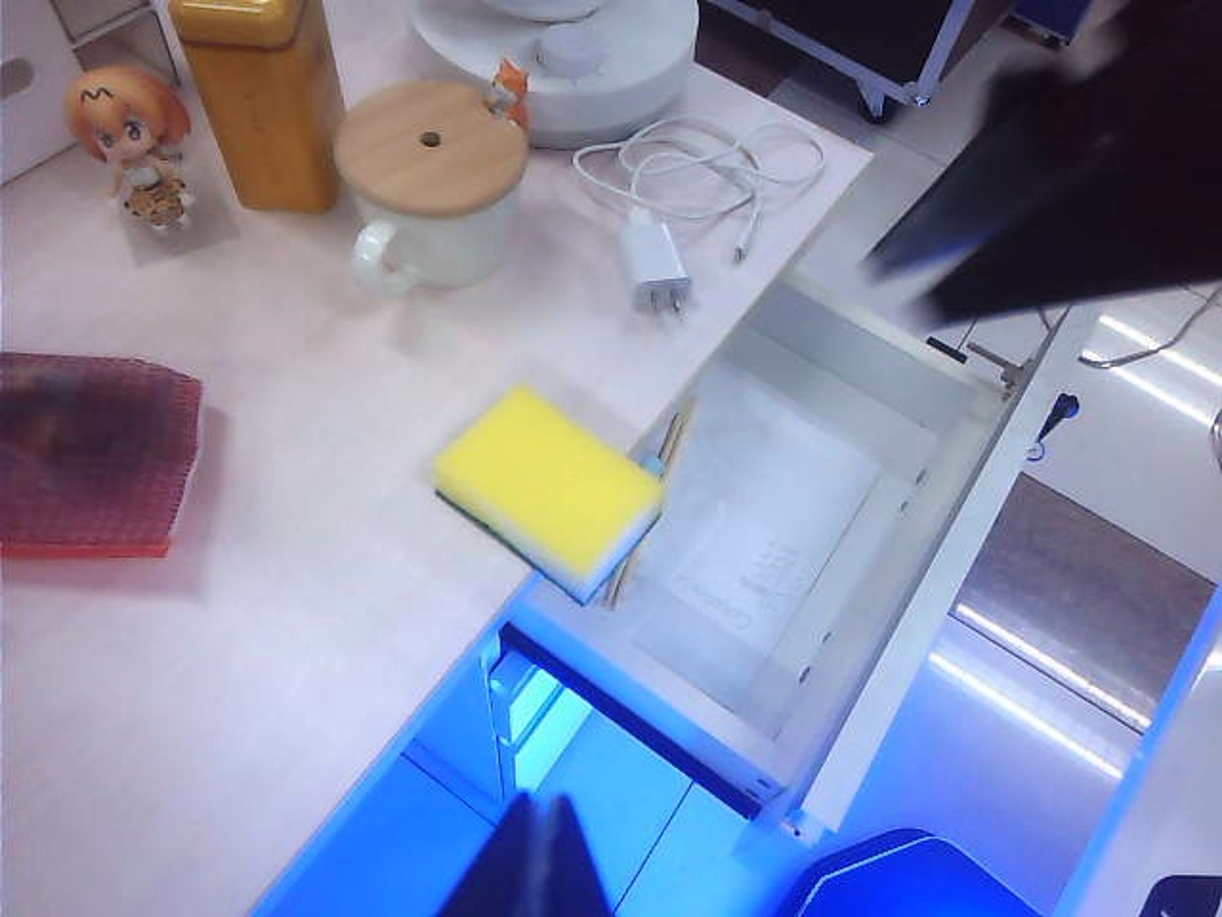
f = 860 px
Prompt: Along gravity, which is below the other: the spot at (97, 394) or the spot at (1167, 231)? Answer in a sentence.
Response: Of the spot at (97, 394) and the spot at (1167, 231), the spot at (97, 394) is lower.

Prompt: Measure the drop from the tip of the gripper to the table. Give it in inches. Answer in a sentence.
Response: The fingertips are 12.4 inches off the table.

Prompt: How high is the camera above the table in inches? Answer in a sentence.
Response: The camera is 16.4 inches above the table.

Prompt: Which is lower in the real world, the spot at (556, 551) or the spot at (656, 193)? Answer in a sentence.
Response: Of the spot at (556, 551) and the spot at (656, 193), the spot at (656, 193) is lower.

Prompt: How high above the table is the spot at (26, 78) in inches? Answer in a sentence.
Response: Relative to the table, the height of the spot at (26, 78) is 2.2 inches.

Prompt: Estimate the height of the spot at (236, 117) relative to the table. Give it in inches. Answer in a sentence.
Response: Relative to the table, the height of the spot at (236, 117) is 2.7 inches.

